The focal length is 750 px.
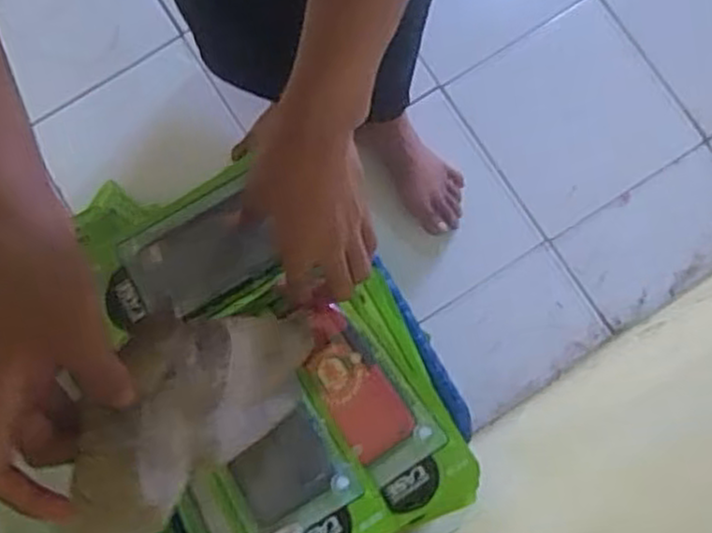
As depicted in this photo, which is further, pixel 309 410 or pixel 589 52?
pixel 589 52

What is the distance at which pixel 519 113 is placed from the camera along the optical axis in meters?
1.224

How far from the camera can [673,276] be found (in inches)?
45.57

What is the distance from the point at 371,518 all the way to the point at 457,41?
874 millimetres

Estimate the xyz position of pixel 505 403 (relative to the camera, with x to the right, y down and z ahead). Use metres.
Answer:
(0.226, 0.207, 1.130)

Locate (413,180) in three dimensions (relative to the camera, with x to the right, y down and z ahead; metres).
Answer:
(0.086, -0.129, 1.138)

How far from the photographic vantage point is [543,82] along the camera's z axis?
1.247 meters

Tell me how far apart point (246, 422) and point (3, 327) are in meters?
0.220

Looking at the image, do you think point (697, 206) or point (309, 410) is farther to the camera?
point (697, 206)

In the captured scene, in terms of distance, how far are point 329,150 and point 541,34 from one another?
89.0 centimetres

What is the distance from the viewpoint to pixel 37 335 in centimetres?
35.4

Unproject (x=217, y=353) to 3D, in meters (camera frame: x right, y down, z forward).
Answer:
(-0.088, 0.056, 0.475)

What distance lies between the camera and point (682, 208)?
1.183 m

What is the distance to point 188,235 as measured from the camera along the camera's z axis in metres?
0.615

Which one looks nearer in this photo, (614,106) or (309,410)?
(309,410)

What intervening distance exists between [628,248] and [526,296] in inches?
6.99

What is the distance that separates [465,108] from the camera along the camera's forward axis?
1215mm

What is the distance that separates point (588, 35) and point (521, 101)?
171 mm

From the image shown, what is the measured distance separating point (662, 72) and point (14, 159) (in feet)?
3.735

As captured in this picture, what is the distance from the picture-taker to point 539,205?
3.862 ft

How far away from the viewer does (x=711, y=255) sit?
115.8cm
